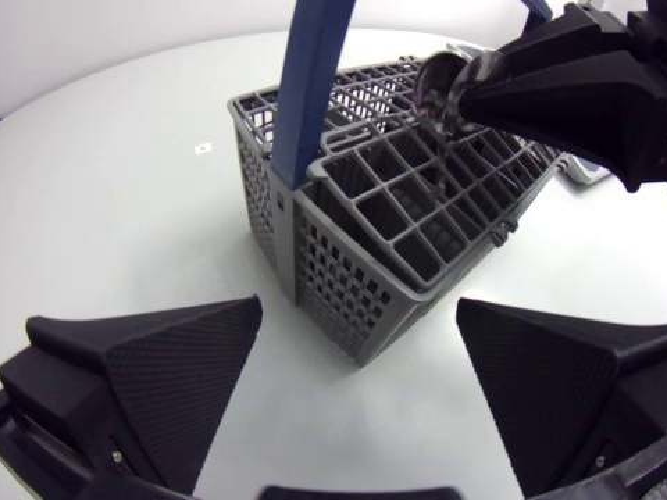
Q: Which is further into the scene, the point at x=550, y=253 or the point at x=446, y=314? Return JSON.
A: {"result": "point at x=550, y=253"}
Q: Compute the norm of the vector from the point at x=495, y=157 to the point at x=446, y=314. Measure in meters. Return JSON.
A: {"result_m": 0.126}
Q: Between the point at x=584, y=390 and the point at x=432, y=449, what's the distance (meters)? Return JSON.
A: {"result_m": 0.169}
